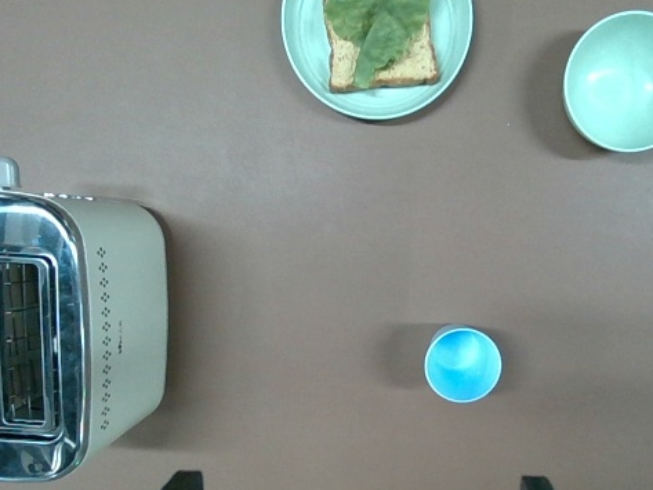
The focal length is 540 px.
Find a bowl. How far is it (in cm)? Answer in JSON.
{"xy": [632, 75], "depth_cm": 56.7}
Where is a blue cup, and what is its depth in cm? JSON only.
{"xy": [464, 362], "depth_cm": 60.5}
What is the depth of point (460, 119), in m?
0.588
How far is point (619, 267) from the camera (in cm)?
60.8
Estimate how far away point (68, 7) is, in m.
0.578
